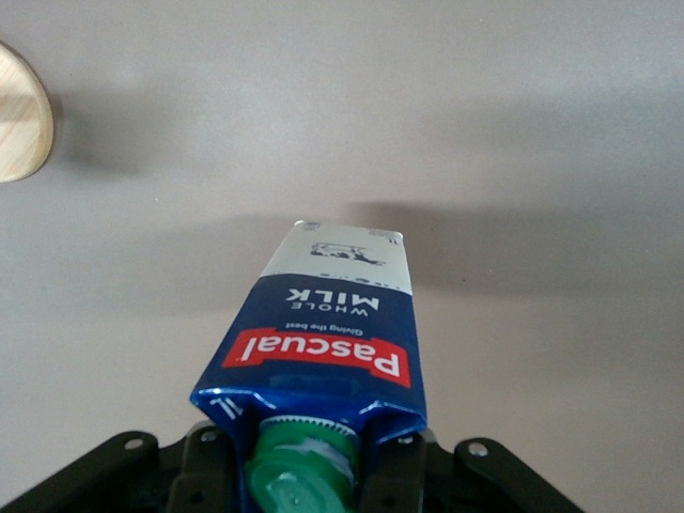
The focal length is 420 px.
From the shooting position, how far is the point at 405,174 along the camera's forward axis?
0.369 meters

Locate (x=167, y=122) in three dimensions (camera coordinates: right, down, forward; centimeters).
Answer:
(-16.3, -12.7, 37.6)

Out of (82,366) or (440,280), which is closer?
(440,280)

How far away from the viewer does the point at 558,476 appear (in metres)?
0.455

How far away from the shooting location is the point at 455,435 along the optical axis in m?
0.453

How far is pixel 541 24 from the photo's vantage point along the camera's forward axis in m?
0.321

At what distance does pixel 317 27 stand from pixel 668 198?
0.330 m

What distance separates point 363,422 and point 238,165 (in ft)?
1.047

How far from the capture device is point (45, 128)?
383 mm

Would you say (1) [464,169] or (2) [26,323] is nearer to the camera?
(1) [464,169]

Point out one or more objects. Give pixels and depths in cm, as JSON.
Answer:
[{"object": "green cap", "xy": [298, 470], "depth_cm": 10.4}]

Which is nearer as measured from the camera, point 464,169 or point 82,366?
point 464,169

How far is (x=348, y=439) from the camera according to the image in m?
0.112

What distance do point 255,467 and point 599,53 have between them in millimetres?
378

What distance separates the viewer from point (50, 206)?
16.38 inches

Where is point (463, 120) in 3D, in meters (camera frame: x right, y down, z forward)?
(0.100, -0.119, 0.349)

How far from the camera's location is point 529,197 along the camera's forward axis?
14.32 inches

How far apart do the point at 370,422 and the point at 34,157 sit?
0.435m
